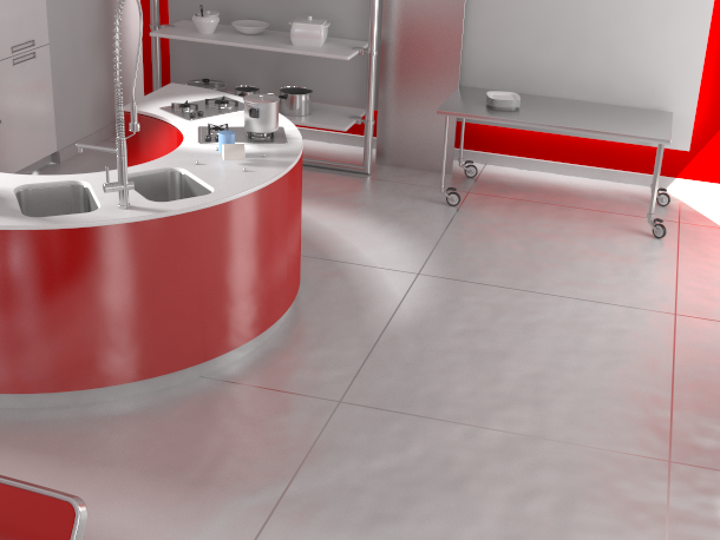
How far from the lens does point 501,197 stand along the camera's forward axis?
24.3ft

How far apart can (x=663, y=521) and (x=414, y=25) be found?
442 centimetres

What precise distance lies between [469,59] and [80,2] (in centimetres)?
280

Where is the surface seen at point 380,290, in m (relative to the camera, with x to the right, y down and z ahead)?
(0.12, 0.12, 5.95)

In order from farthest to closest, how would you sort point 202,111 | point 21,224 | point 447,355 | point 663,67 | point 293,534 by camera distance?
1. point 663,67
2. point 202,111
3. point 447,355
4. point 21,224
5. point 293,534

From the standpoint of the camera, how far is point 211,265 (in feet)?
15.7

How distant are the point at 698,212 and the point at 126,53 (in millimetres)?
4558

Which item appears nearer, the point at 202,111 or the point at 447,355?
the point at 447,355

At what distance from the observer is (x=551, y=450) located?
454cm

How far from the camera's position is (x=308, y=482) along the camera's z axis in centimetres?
430

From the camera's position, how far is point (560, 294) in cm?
599

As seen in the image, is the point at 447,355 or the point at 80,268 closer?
the point at 80,268

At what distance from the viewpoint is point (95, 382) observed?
4.72 metres

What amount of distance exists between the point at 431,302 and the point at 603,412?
133 cm

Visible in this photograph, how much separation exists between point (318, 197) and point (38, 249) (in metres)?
3.06

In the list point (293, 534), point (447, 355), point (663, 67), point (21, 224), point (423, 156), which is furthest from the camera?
point (423, 156)

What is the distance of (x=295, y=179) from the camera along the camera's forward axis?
529 centimetres

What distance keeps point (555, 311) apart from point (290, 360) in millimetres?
1550

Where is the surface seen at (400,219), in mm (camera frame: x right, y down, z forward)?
(272, -334, 6948)

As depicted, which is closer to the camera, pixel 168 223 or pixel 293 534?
pixel 293 534

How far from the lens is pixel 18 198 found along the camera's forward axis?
4759 mm

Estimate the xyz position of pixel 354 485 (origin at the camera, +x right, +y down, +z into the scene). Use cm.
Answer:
(-2, 87, 429)

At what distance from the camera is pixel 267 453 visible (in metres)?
4.48
